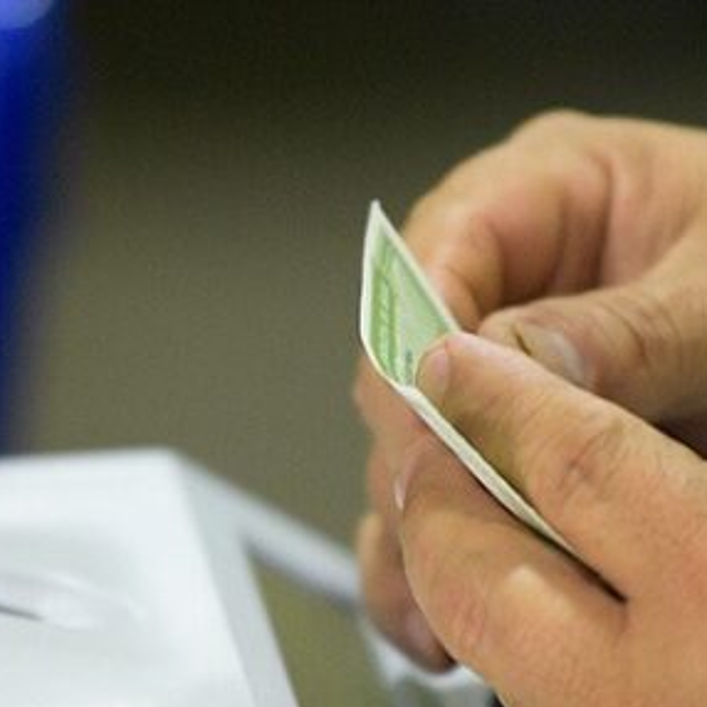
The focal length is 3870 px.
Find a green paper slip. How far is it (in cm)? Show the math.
Position in the image: (409, 337)
Edge pixels: (367, 211), (574, 554)
Apparent span = sqrt((574 - 367)**2 + (554 - 211)**2) = 401 px
Physical span ~ 7.0 cm
Distance from the camera = focal length * physical span / apparent span = 3870 * 7.0 / 401 = 67.6 cm
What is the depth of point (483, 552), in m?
0.639
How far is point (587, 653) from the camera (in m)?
0.616
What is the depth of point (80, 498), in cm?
78.8
